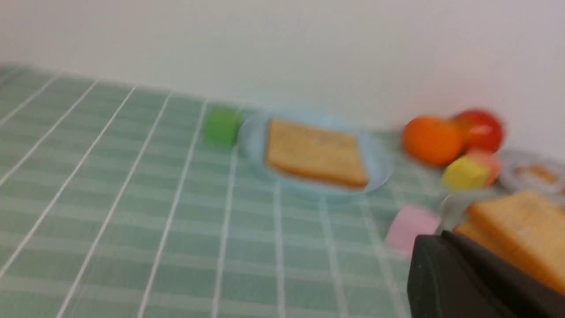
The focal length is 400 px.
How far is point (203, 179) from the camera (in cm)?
40.3
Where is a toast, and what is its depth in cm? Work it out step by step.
Position in the image: (312, 153)
Opposite edges: (268, 143), (363, 163)
Apparent span = sqrt((363 - 268)^2 + (163 - 143)^2) = 97 px
Real span: about 11.3 cm
Distance from the camera = focal length * real span / apparent span = 400 * 11.3 / 97 = 46.6 cm
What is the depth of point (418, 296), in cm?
10.6
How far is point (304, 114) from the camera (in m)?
0.56
